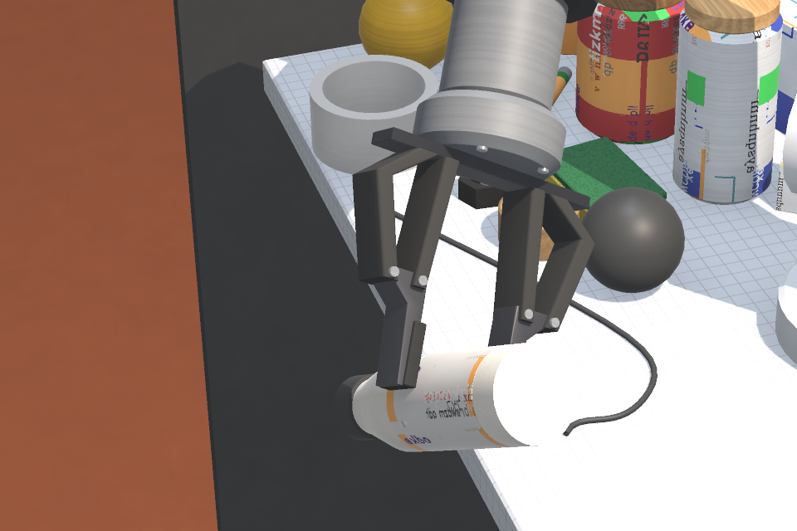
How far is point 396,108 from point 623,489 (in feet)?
1.525

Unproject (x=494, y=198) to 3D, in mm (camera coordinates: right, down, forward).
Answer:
(68, -48, 1755)

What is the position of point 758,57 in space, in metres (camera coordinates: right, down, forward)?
(0.246, -0.142, 1.684)

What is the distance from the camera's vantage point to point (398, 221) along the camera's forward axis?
1747 millimetres

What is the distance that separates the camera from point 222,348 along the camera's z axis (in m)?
2.437

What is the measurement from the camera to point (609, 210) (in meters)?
1.631

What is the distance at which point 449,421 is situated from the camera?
1043 millimetres

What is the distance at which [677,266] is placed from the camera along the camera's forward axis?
1.692 meters

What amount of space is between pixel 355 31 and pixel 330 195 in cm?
51.9

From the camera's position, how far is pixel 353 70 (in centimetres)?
184.2

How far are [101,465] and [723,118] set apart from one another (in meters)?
1.309

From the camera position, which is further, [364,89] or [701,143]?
[364,89]

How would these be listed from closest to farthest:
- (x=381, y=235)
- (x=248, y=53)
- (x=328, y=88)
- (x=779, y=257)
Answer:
(x=381, y=235) < (x=779, y=257) < (x=328, y=88) < (x=248, y=53)

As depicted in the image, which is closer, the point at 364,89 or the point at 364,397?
the point at 364,397

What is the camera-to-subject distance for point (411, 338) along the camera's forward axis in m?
1.064

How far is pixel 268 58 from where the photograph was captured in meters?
2.274

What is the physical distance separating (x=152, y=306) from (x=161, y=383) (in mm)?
164
